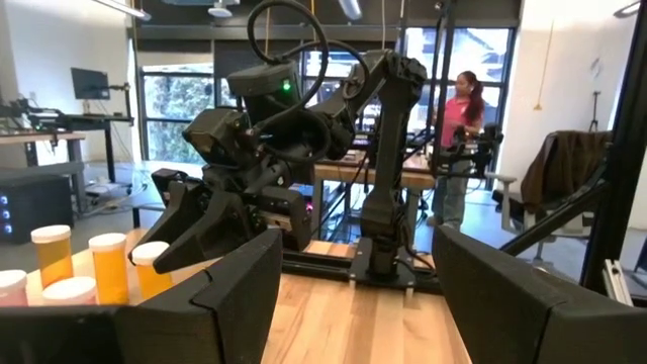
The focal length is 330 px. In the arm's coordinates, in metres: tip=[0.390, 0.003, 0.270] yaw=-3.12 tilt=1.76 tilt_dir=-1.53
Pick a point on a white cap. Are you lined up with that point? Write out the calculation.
White cap: at (149, 251)
Going straight down, the gripper lands: below the image
Gap right in the image ≈ -0.149 m
Gap up in the image ≈ 0.140 m
Image right, in the arm's axes = (cos(yaw), sin(yaw)) = (cos(-3.12), sin(-3.12)) = (-1.000, -0.022)
Image up, in the arm's axes = (-sin(yaw), cos(yaw)) = (0.022, -1.000)
Move = gap right * image right + gap up * image up = -0.149 * (-1.000, -0.022) + 0.140 * (0.022, -1.000) = (0.152, -0.137) m
Target = tip + move = (0.390, 0.003) + (0.152, -0.137) = (0.542, -0.134) m
Distance to move = sqrt(0.152^2 + (-0.137)^2) = 0.205 m
Lined up (within 0.02 m)? 0.205 >= 0.02, so no
